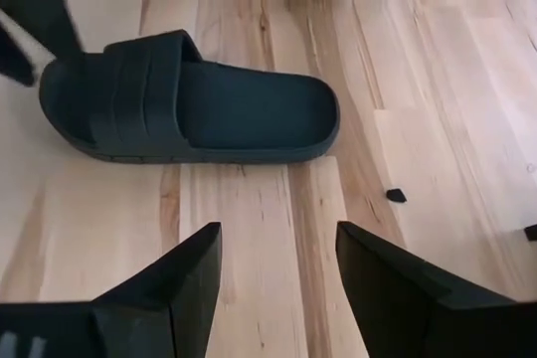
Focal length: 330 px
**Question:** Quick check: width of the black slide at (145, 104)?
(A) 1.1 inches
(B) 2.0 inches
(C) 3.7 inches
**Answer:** (C)

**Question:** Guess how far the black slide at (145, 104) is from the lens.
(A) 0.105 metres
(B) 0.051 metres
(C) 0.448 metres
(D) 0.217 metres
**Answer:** (D)

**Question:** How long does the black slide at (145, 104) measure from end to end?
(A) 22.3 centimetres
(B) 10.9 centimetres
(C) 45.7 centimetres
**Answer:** (A)

